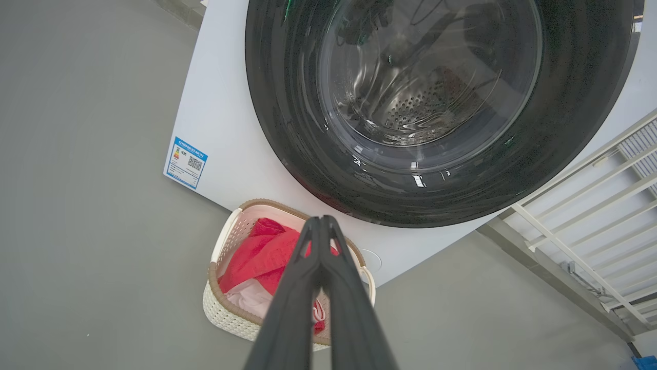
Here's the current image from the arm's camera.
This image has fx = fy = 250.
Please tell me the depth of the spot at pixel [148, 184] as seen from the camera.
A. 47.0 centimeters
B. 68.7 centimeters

A

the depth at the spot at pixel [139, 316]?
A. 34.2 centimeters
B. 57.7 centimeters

A

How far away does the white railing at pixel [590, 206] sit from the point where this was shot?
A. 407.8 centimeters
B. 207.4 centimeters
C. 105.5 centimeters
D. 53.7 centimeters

C

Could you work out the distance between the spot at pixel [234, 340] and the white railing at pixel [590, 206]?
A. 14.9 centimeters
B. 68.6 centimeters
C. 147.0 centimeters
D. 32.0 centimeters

C

